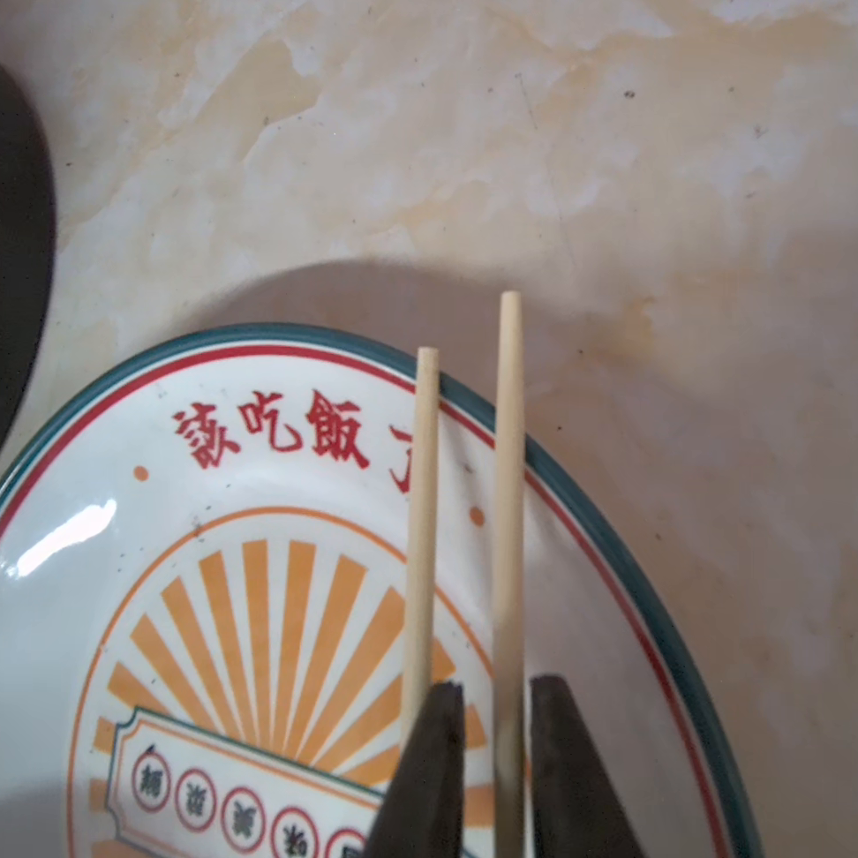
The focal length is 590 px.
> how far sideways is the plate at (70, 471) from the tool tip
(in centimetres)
Left 11 centimeters.
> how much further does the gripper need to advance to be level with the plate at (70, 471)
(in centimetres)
About 6 centimeters.
